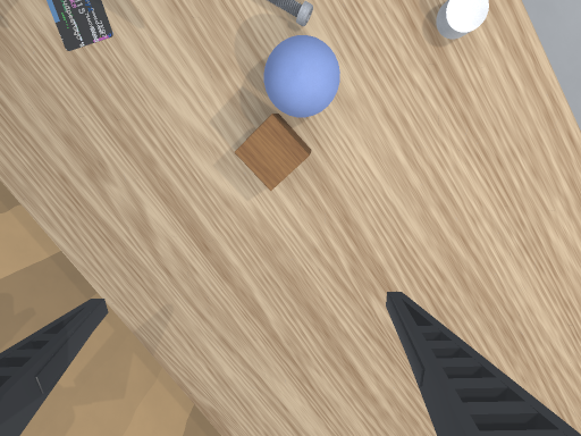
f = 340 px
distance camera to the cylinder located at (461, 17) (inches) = 10.8
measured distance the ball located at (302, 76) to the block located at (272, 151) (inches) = 2.7
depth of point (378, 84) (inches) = 12.6
